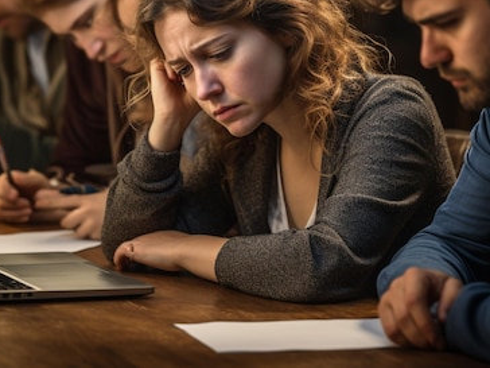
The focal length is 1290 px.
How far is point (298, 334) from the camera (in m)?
1.698
